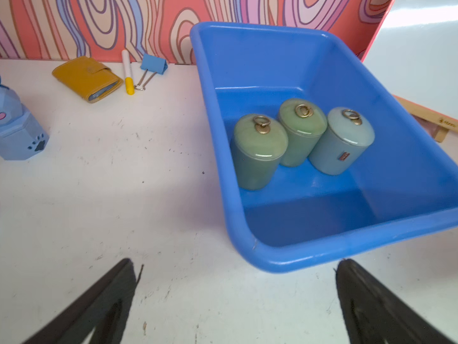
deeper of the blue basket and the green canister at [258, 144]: the blue basket
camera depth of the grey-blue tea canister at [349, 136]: 32.3 cm
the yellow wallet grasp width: 10.3 cm
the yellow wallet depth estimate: 40.6 cm
